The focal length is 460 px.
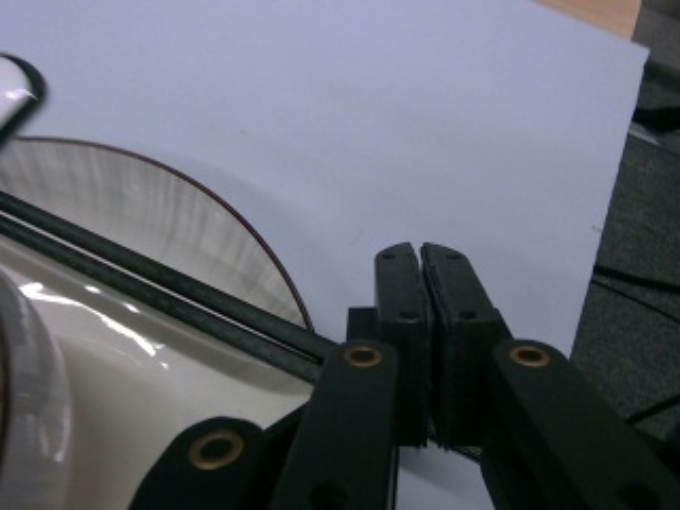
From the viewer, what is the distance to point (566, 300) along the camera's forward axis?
16.5 centimetres

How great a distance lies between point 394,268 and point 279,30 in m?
0.162

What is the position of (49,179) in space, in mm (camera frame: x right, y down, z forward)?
(-87, -23, 146)

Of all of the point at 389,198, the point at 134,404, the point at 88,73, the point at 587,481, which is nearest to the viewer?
the point at 587,481

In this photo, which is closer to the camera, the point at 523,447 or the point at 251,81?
the point at 523,447

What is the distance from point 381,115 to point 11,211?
0.440 feet

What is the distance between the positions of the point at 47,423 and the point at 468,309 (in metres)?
0.079

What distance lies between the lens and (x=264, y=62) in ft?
0.682

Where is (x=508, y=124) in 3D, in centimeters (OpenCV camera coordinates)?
(7.5, -5.8, 19.8)

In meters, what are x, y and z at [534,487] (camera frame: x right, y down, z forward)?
(0.026, 0.032, 0.060)

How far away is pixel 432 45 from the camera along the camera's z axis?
0.714ft

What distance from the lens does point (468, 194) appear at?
182mm

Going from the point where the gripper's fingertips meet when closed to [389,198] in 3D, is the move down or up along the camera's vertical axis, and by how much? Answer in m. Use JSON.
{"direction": "up", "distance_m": 0.028}

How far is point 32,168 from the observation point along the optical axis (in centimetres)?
14.5

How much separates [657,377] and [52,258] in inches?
41.11

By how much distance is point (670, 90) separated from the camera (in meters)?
1.262

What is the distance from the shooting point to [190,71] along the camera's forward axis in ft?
0.667

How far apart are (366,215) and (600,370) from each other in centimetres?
88.3

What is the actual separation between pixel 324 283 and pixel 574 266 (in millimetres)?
96

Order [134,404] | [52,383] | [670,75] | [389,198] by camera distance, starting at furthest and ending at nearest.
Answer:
[670,75]
[389,198]
[134,404]
[52,383]

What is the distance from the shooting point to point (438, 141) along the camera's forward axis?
0.631 feet

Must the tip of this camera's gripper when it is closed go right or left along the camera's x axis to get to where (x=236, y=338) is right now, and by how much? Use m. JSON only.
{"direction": "left", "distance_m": 0.044}

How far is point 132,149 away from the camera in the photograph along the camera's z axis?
184 millimetres

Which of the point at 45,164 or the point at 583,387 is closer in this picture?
the point at 583,387

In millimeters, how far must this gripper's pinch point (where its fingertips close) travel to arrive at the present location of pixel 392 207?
71

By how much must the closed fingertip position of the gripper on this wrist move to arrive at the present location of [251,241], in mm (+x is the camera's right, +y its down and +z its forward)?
(-44, -10, 27)

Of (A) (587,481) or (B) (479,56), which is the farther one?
(B) (479,56)
